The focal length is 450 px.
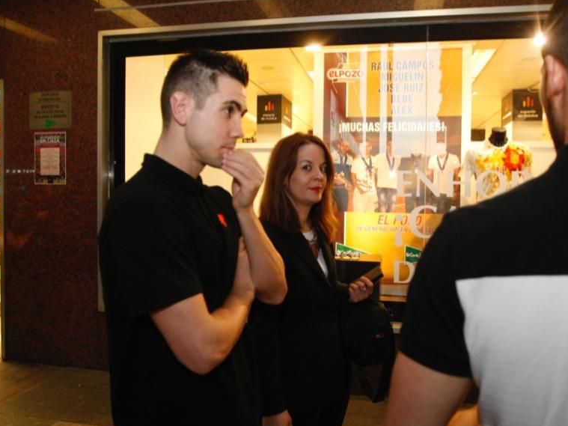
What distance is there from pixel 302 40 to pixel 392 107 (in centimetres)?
89

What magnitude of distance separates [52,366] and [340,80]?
141 inches

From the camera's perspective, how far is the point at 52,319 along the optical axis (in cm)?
410

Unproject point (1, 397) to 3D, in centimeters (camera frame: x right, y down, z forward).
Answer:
(-216, 141, 355)

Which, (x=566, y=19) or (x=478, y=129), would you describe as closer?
(x=566, y=19)

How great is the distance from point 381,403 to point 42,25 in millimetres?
4288

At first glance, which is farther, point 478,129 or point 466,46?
point 478,129

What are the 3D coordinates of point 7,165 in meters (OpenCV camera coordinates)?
(-2.51, -0.44, 4.19)

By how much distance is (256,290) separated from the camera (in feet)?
5.03

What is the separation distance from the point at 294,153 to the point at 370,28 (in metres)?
1.67

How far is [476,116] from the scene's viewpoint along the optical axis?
621 cm

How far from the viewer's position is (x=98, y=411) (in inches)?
131

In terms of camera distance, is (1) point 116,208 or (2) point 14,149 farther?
(2) point 14,149

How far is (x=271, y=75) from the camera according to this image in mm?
5868

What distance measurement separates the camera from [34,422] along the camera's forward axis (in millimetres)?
3195

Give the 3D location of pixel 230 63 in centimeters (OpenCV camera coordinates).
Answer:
(-17, -49, 147)

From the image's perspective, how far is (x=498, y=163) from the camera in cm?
332

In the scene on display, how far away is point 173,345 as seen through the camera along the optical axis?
119 cm

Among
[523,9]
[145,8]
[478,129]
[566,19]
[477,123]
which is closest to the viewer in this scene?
[566,19]

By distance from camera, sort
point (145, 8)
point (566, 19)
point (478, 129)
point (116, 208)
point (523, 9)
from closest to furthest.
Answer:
point (566, 19), point (116, 208), point (523, 9), point (145, 8), point (478, 129)

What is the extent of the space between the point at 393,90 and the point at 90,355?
3446mm

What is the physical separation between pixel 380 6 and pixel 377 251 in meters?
1.90

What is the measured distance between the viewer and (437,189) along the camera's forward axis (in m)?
3.46
